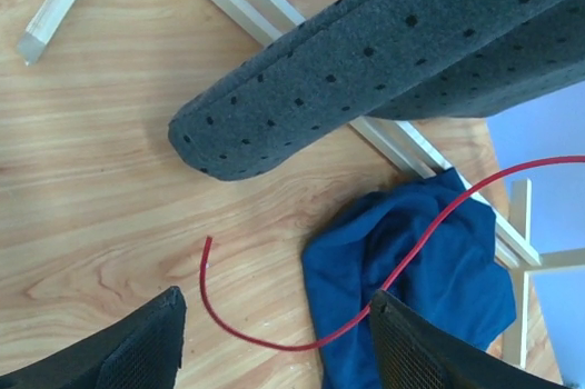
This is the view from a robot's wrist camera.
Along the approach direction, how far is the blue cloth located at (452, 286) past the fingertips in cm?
approx. 16.1 cm

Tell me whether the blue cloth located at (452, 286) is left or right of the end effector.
right

